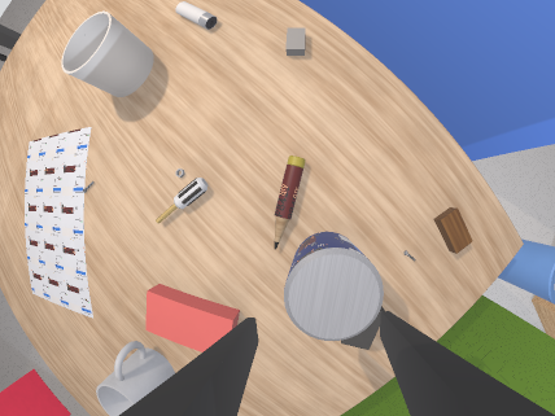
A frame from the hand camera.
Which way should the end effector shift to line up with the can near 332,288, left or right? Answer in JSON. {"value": "right"}
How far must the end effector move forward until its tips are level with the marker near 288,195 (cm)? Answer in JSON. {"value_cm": 14.1}
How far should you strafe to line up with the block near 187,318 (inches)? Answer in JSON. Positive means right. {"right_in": -5.8}
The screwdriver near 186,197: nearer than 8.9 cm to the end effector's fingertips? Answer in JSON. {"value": false}
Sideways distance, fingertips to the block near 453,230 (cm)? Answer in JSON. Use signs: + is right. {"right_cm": 15.5}
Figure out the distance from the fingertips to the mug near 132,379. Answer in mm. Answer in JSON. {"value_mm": 281}
